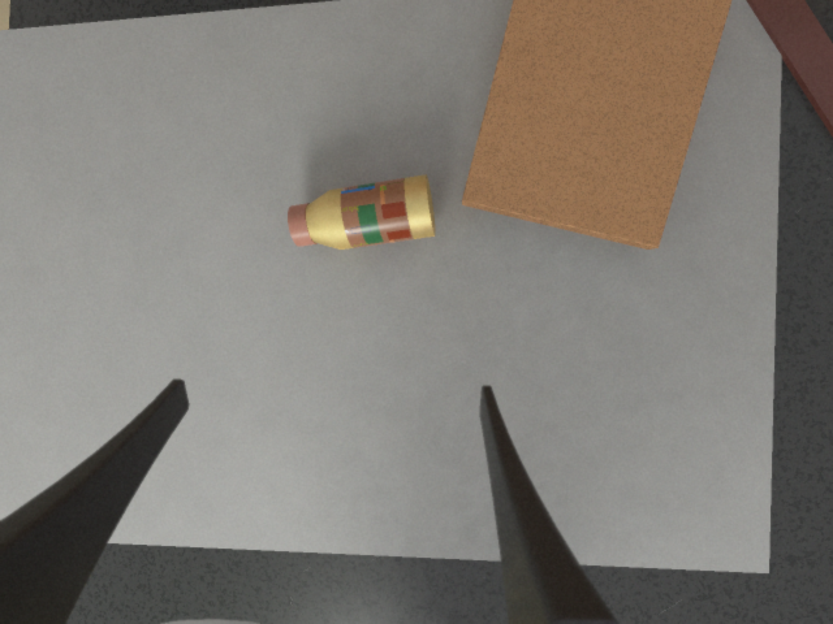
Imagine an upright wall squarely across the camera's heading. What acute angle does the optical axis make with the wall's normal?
82°
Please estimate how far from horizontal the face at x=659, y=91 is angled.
0°
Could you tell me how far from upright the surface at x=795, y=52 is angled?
89°
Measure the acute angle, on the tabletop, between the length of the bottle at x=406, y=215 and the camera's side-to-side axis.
8°
